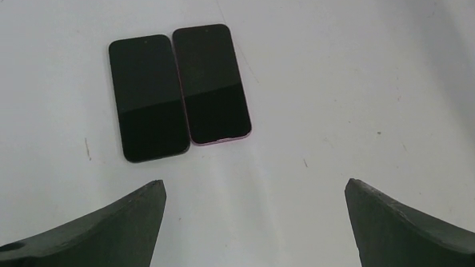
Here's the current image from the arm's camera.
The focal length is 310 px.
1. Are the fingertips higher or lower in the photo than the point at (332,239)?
The fingertips are higher in the photo.
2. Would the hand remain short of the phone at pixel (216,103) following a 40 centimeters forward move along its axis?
no
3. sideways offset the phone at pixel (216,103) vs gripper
Roughly 4.7 centimeters to the left.
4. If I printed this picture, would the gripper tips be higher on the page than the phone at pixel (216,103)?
No.
